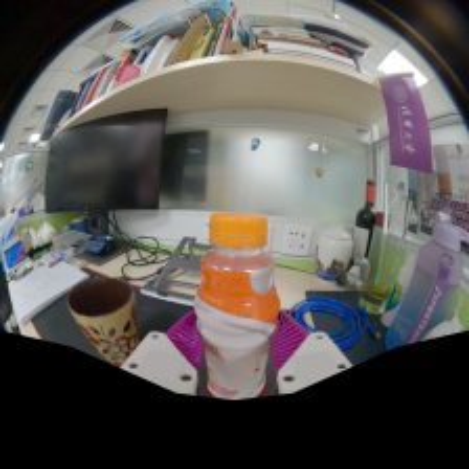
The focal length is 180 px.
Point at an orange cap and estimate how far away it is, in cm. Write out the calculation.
Pixel: (231, 231)
Edge pixels: (210, 230), (266, 230)
Span in pixels = 266 - 210 = 56 px
Real span ~ 3.1 cm
Distance = focal length * real span / span in pixels = 180 * 3.1 / 56 = 10.0 cm
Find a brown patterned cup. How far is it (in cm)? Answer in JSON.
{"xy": [114, 302], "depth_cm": 18.8}
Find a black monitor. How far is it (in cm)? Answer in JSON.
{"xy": [99, 166], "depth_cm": 42.8}
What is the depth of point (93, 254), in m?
0.468
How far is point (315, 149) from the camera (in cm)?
45.4
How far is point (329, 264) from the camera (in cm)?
39.9
